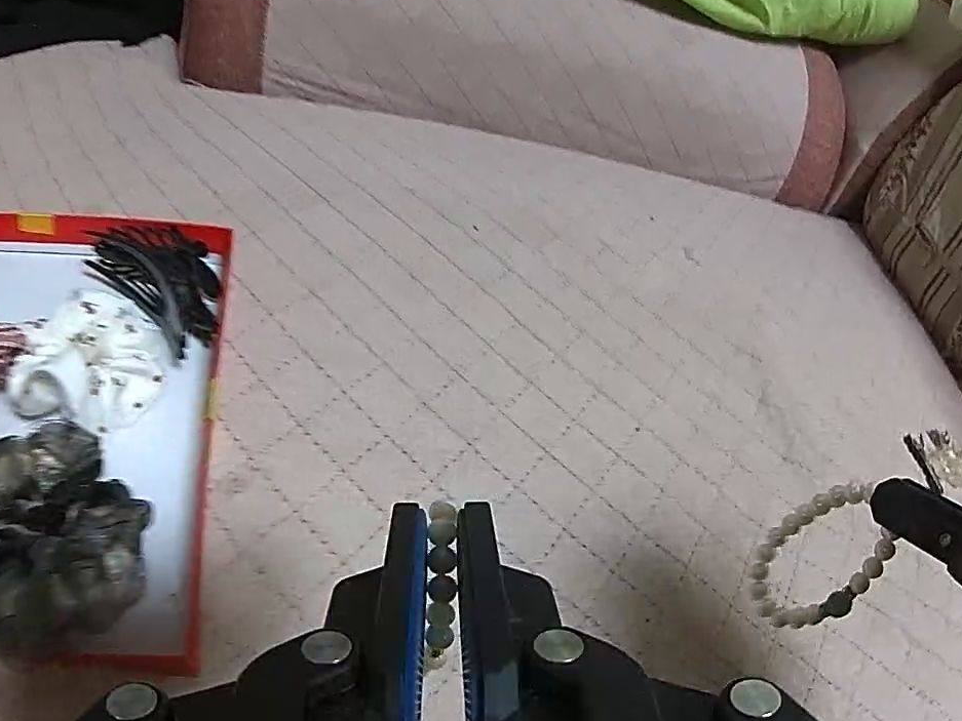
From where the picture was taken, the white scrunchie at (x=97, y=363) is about 27.3 centimetres away.
